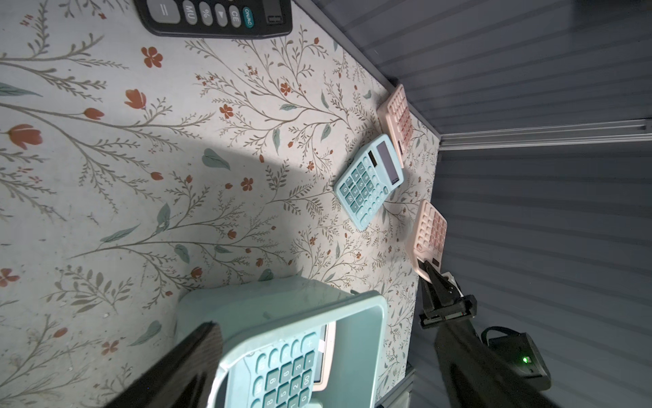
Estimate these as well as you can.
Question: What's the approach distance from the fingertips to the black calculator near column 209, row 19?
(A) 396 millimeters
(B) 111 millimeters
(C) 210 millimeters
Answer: C

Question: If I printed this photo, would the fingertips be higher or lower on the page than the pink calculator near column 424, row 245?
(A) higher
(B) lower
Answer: B

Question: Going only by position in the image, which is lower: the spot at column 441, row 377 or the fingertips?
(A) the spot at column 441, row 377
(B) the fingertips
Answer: A

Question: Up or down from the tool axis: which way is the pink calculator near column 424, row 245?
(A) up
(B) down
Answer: B

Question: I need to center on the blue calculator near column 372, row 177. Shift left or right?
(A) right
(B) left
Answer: A

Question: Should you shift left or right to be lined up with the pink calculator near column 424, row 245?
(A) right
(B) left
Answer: A

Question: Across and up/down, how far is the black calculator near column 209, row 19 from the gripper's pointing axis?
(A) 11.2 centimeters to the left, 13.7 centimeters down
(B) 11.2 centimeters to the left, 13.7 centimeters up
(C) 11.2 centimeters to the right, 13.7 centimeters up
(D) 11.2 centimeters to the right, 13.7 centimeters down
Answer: B

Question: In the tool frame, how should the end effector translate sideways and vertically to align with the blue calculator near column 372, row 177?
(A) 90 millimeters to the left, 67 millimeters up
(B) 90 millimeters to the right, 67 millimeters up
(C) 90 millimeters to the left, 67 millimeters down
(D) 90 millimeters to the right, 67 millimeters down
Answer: D

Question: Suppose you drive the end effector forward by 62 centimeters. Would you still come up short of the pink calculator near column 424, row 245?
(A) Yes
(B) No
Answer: B

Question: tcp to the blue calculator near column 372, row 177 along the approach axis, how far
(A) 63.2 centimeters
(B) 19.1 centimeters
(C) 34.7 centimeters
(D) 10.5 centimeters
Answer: C

